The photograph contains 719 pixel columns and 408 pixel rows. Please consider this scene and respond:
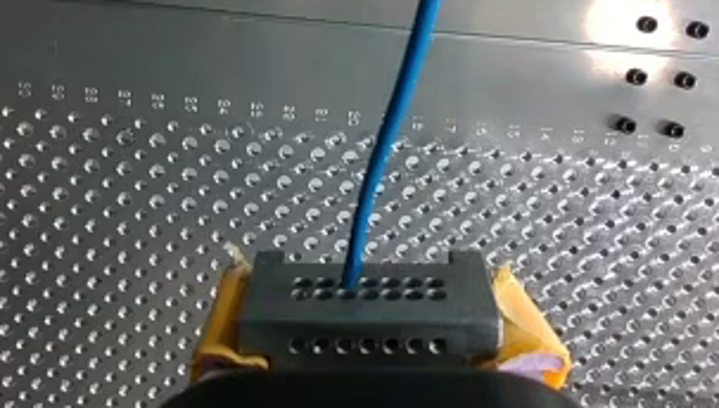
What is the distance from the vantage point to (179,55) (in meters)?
0.427

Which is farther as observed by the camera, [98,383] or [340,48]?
[98,383]

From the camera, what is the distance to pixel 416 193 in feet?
1.493

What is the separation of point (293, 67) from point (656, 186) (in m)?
0.240

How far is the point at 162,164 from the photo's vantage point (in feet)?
1.471

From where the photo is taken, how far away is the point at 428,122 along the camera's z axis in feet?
1.445

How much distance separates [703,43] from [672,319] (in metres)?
0.182

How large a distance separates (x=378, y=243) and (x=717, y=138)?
0.220m

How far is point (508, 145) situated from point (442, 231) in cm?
6.9

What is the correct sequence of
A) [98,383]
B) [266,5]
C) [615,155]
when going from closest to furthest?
1. [266,5]
2. [615,155]
3. [98,383]

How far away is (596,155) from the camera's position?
1.470 ft

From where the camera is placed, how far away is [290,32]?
422mm

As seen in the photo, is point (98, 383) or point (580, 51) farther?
point (98, 383)

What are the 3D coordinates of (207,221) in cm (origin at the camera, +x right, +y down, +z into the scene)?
(-9.9, 1.2, 46.3)

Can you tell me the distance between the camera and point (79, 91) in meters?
0.433

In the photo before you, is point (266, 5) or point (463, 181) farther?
point (463, 181)

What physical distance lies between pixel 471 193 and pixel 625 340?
0.495ft

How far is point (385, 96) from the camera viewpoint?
1.426 feet

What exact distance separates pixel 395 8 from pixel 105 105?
18.5 centimetres

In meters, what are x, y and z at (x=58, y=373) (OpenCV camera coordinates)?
(-0.208, 0.117, 0.498)

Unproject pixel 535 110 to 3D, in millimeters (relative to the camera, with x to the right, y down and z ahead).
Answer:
(108, -58, 438)

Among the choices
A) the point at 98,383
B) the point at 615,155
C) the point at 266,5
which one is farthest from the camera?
the point at 98,383

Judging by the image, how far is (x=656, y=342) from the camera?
0.490 m
